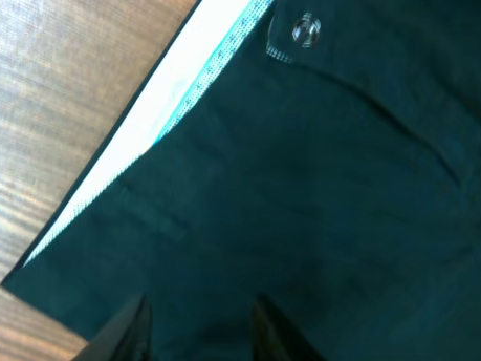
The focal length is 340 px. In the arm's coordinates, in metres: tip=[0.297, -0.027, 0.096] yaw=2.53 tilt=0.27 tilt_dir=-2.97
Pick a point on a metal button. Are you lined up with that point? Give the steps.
Metal button: pixel (306, 26)
Where the gripper would land: (167, 201)
Gap right in the picture ≈ 0.076 m
Gap up in the picture ≈ 0.095 m
Picture right, in the arm's axes = (cos(yaw), sin(yaw)) = (cos(2.53), sin(2.53)) = (-0.819, 0.574)
Picture up, in the arm's axes = (-sin(yaw), cos(yaw)) = (-0.574, -0.819)
Move = gap right × picture right + gap up × picture up = 0.076 × (-0.819, 0.574) + 0.095 × (-0.574, -0.819) = (-0.117, -0.034) m
Goal = tip + move = (0.297, -0.027) + (-0.117, -0.034) = (0.180, -0.061) m
Length of the move = √((-0.117)² + (-0.034)²) = 0.122 m
Lined up (within 0.02 m)? 0.122 ≥ 0.02, so no
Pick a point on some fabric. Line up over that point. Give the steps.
Fabric: pixel (332, 193)
Where the gripper would land: (167, 201)
Gap right in the picture ≈ 0.103 m
Gap up in the picture ≈ 0.000 m
Picture right, in the arm's axes = (cos(yaw), sin(yaw)) = (cos(2.53), sin(2.53)) = (-0.819, 0.574)
Picture up, in the arm's axes = (-sin(yaw), cos(yaw)) = (-0.574, -0.819)
Move = gap right × picture right + gap up × picture up = 0.103 × (-0.819, 0.574) + 0.000 × (-0.574, -0.819) = (-0.084, 0.059) m
Goal = tip + move = (0.297, -0.027) + (-0.084, 0.059) = (0.213, 0.032) m
Length of the move = √((-0.084)² + 0.059²) = 0.103 m
Lined up to begin with (within 0.02 m)? 0.103 ≥ 0.02, so no
